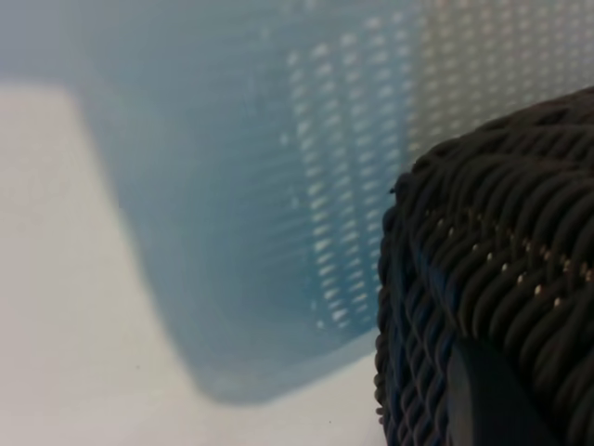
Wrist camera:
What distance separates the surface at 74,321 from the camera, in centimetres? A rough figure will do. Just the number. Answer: 16
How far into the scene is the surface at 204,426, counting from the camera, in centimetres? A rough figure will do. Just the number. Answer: 21
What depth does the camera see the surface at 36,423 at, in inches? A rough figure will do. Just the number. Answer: 7
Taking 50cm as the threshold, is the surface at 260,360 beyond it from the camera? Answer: no
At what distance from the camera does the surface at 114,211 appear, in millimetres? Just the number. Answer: 154
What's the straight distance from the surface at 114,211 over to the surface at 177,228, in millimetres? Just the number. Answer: 22
